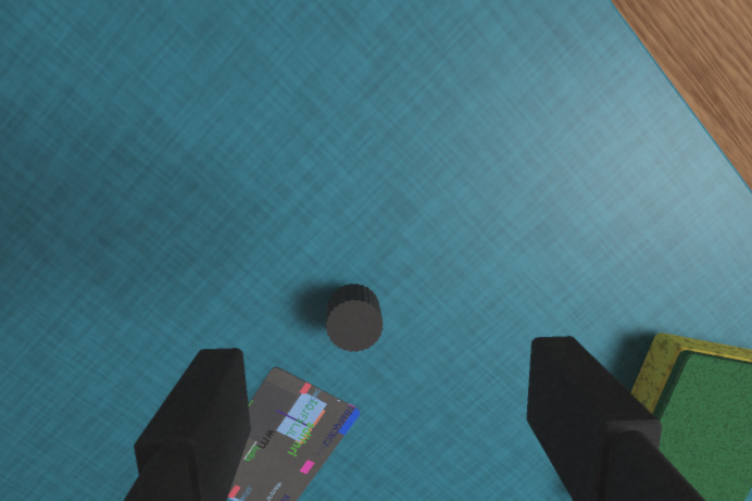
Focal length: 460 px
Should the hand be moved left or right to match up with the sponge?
Right
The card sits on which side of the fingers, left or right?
Left
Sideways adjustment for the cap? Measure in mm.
Left by 9 millimetres
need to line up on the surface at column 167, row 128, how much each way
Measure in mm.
Left by 90 millimetres; up by 59 millimetres
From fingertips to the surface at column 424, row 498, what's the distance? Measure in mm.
196 millimetres
